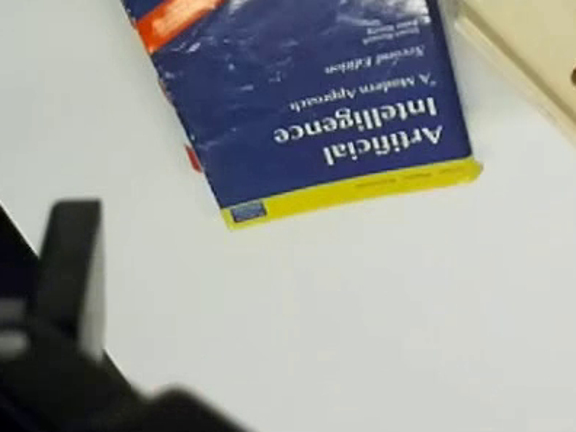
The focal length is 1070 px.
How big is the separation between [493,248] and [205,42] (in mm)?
337

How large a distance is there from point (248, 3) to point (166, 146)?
0.180 m

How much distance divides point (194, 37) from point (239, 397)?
1.594 feet

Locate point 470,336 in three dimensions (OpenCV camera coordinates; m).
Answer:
(0.160, 0.106, 0.988)

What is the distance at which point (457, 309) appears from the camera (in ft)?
3.145

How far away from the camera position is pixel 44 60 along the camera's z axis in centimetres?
73.9

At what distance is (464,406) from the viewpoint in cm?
107.4

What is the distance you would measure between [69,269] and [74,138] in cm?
68.2

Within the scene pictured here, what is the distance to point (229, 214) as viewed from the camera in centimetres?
81.0

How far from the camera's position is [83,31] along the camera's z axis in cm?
72.2

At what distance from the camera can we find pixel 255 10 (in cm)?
66.5

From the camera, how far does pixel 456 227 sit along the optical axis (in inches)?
34.63

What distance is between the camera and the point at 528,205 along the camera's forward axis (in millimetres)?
860

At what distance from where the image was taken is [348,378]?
103.9 cm

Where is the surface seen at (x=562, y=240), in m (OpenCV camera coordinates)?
(0.218, 0.018, 0.890)

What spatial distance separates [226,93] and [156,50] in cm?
6.0

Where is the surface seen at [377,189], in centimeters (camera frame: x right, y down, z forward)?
(6.4, -2.0, 79.1)
